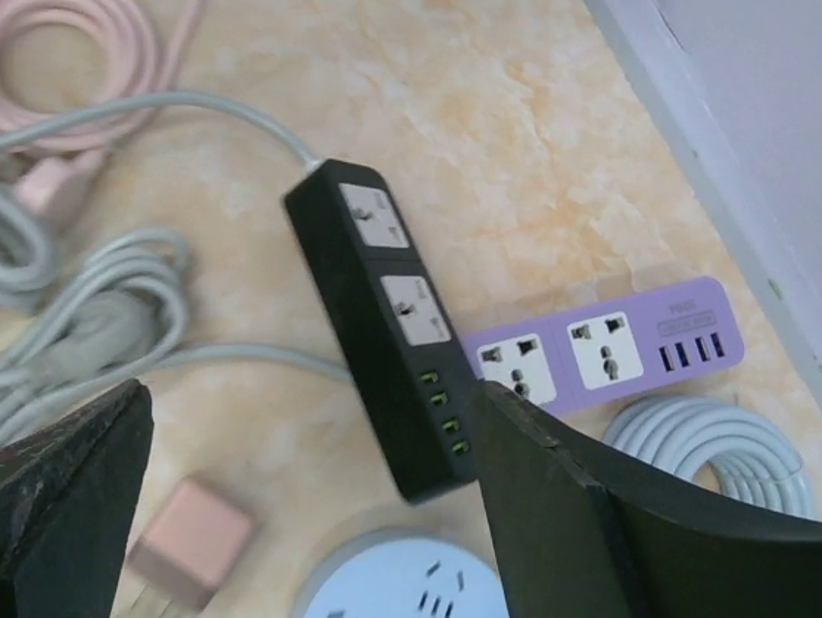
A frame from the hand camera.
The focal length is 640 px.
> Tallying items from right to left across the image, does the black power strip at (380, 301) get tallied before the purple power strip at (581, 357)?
No.
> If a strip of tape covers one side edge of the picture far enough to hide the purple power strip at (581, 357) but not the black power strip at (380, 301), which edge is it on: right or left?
Right.
